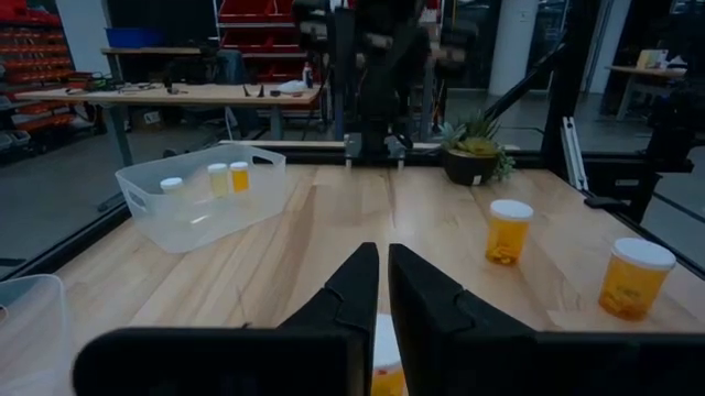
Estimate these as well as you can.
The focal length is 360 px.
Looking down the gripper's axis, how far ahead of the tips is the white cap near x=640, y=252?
19.2 cm
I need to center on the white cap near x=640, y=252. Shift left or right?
Right
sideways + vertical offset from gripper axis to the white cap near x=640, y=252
25.0 cm to the right, then 9.9 cm down
